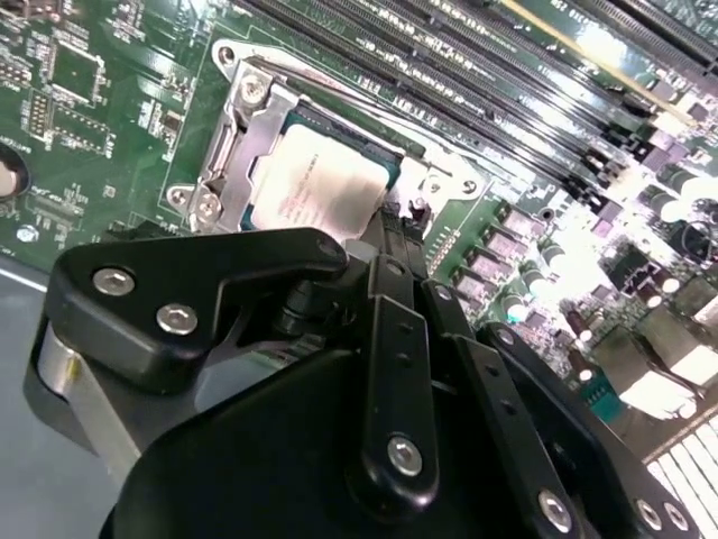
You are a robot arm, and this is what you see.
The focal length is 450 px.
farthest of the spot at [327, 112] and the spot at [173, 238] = spot at [327, 112]
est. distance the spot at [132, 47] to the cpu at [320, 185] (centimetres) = 7.6
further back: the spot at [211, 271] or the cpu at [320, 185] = cpu at [320, 185]
